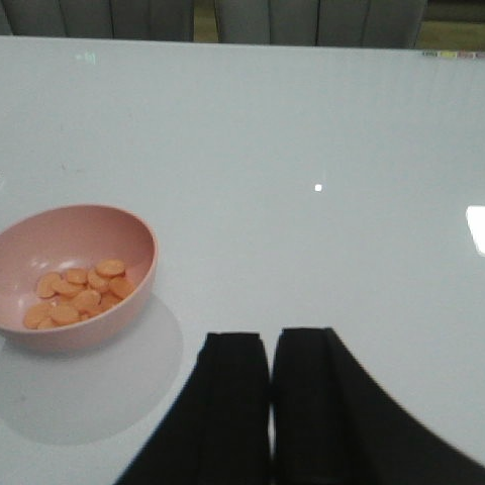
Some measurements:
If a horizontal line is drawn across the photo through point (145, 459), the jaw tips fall above it.
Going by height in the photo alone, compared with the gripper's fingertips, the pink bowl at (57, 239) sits higher.
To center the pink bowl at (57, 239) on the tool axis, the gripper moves 17.5 cm left and 8.3 cm down.
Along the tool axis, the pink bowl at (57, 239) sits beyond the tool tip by 28.9 cm.
